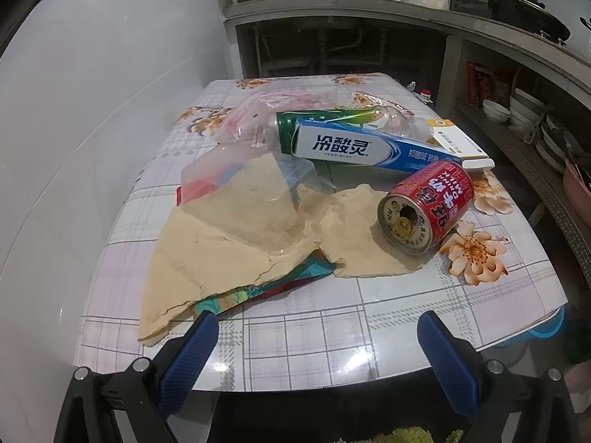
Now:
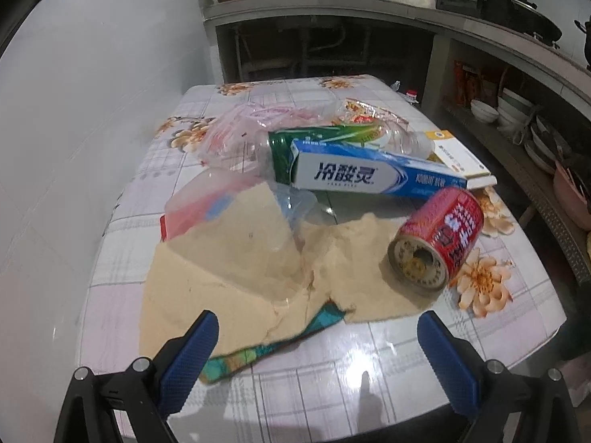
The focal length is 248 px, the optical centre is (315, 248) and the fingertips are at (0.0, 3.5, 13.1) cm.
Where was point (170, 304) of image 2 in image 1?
[178, 254]
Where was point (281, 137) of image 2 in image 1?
[288, 118]
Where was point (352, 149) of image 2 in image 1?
[350, 127]
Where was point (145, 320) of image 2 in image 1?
[153, 269]
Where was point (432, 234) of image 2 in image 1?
[415, 192]
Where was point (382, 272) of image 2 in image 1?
[373, 234]
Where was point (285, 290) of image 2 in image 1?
[281, 243]
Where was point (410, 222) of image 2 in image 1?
[397, 185]
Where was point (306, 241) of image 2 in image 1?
[301, 201]
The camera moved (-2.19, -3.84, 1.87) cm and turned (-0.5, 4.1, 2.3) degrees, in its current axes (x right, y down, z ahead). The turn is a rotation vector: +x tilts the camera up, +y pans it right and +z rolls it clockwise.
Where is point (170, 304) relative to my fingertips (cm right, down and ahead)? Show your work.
Same point in image 1: (178, 254)
Lens distortion: too large to triangulate
Estimated depth ~ 18.2 cm
Right of the camera ~ -12.3 cm
Down from the camera ~ 4.8 cm
Offset = (right, down, depth) - fingertips = (-12.3, 4.8, 18.2) - (0.0, 3.5, 13.1) = (-12.3, 1.3, 5.1) cm
Would closing now pinch that exact spot? no
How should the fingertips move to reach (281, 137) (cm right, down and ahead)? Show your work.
Same point in image 1: (288, 118)
Lens distortion: too large to triangulate
Estimated depth ~ 23.6 cm
Right of the camera ~ -3.4 cm
Down from the camera ~ -11.4 cm
Offset = (right, down, depth) - fingertips = (-3.4, -11.4, 23.6) - (0.0, 3.5, 13.1) = (-3.4, -14.9, 10.5) cm
Would closing now pinch that exact spot? no
